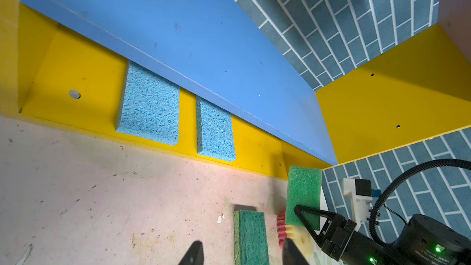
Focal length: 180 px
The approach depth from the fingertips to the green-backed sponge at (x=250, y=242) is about 144 millimeters.
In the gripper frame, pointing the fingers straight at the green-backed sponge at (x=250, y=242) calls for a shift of 19 millimeters right and 194 millimeters down.
